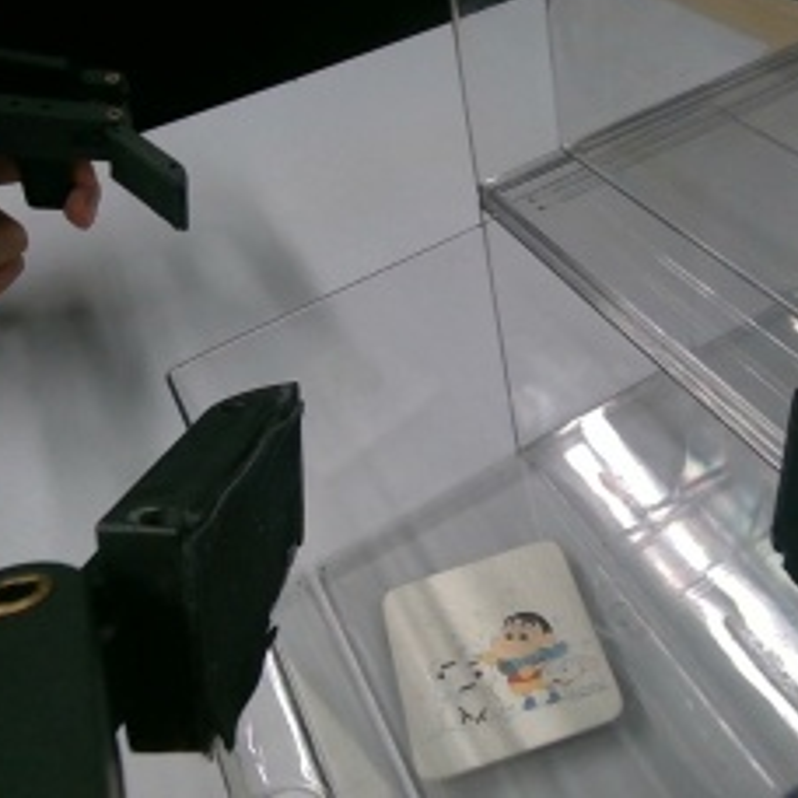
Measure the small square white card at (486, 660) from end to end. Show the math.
Actual span ≈ 5.9 cm
Endpoints: (401, 690), (590, 625)
Apparent span = sqrt((590 - 401)^2 + (690 - 625)^2) = 200 px
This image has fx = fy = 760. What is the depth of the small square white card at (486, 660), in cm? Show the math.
Distance = focal length * actual span / apparent span = 760 * 5.9 / 200 = 22.4 cm
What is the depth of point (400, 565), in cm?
25.4
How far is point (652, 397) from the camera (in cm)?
28.4
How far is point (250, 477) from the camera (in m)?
0.077
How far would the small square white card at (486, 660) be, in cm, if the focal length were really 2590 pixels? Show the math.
Distance = focal length * actual span / apparent span = 2590 * 5.9 / 200 = 76.4 cm
